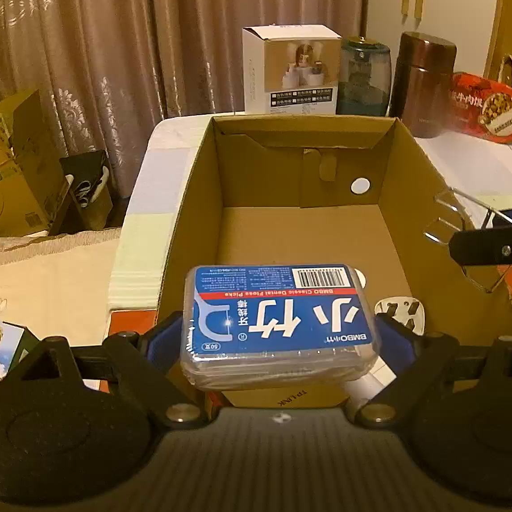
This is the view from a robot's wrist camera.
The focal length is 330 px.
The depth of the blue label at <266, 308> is 0.14 m.
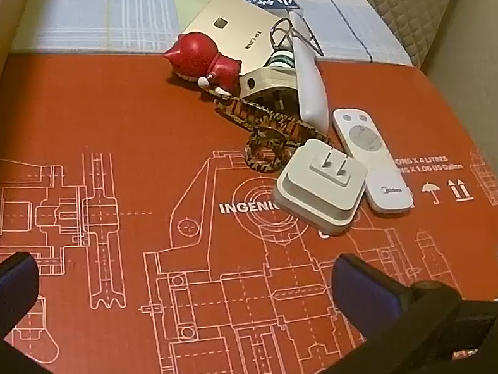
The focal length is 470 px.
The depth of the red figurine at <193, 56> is 0.41 m.
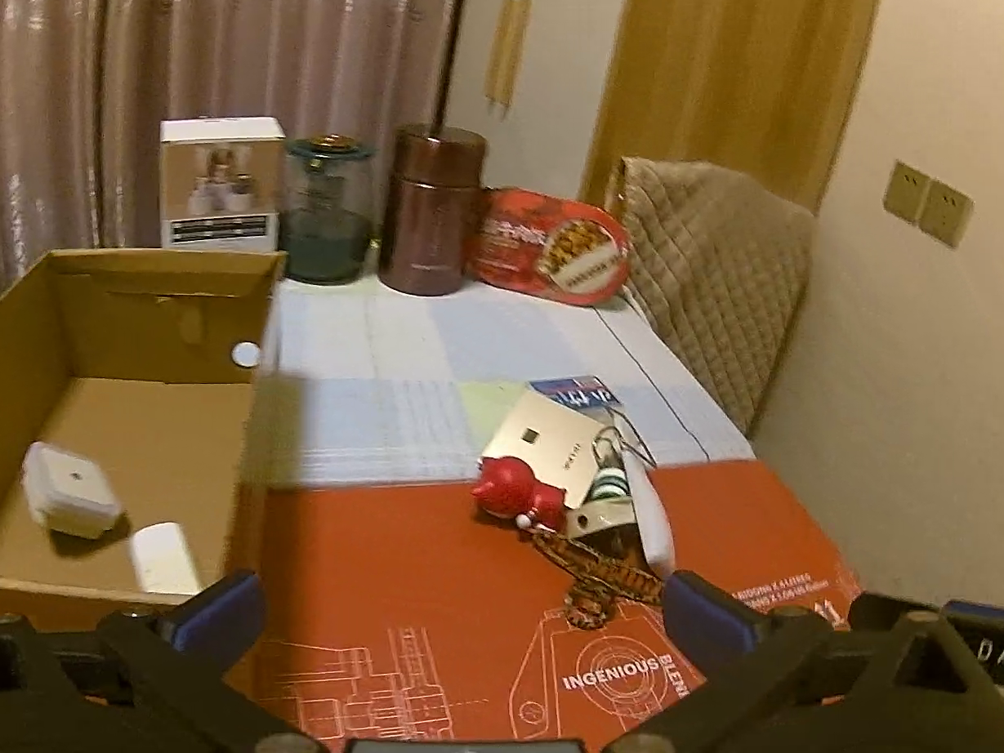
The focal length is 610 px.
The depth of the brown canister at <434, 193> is 0.66 m.
